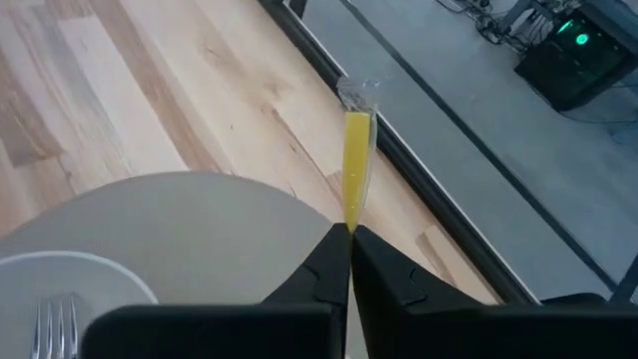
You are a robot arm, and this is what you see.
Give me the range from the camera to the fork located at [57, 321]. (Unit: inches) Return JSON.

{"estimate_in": 9.1}

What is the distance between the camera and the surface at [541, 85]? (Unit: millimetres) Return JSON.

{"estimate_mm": 2369}

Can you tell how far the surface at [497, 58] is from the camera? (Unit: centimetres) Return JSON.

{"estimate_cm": 250.4}

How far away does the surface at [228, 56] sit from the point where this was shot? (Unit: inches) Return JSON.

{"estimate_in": 17.3}

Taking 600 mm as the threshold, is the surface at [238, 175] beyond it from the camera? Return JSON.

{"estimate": false}

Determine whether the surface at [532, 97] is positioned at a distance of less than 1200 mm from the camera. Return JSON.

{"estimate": false}

